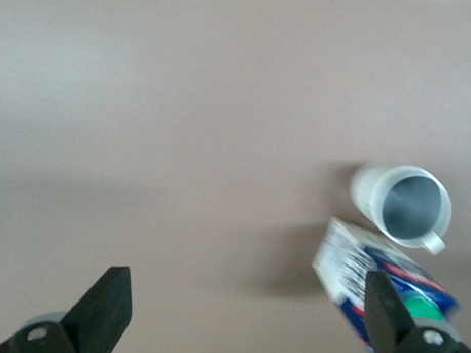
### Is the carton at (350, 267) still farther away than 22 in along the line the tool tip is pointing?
No

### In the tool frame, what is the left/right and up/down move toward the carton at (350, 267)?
0.088 m to the right; 0.086 m down

